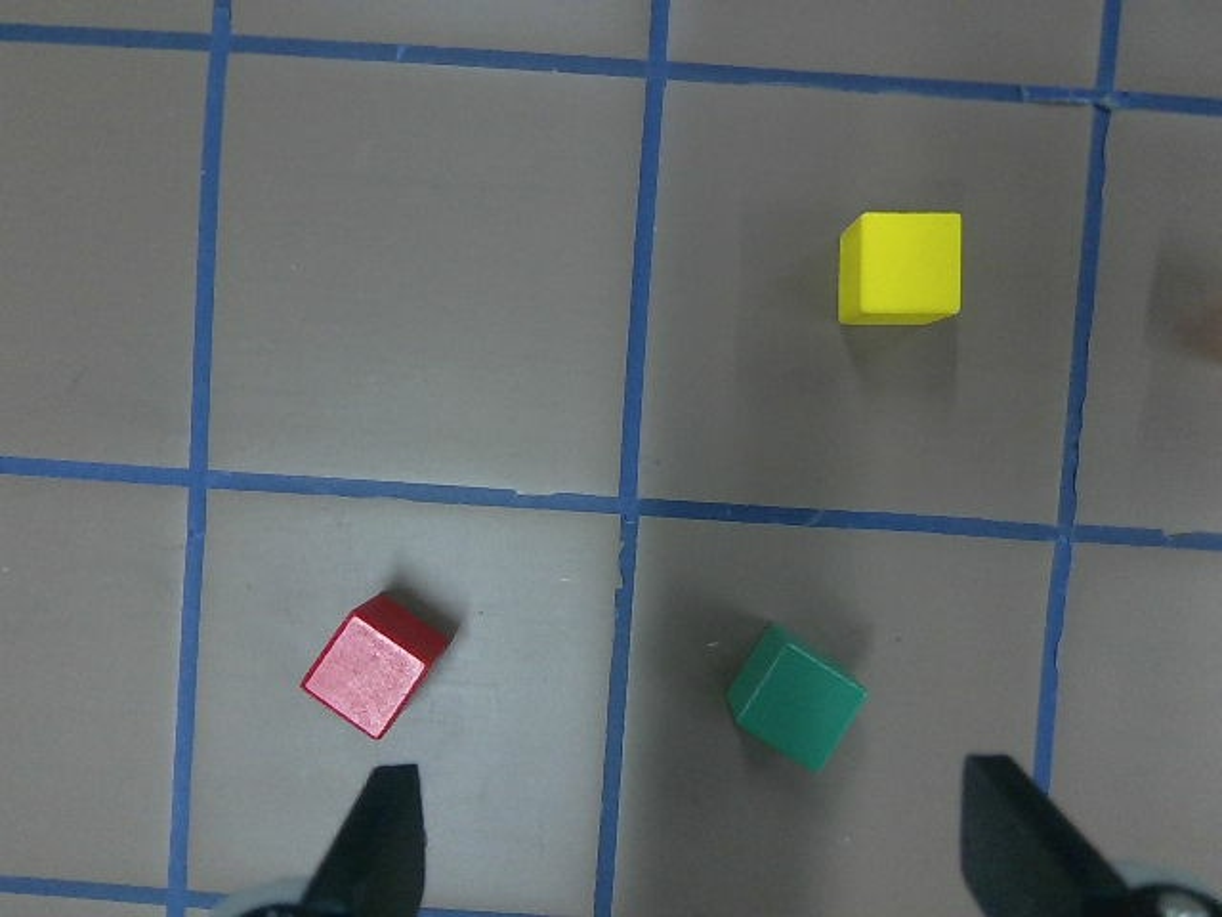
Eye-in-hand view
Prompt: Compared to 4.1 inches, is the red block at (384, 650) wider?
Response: no

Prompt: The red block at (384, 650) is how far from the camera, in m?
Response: 0.441 meters

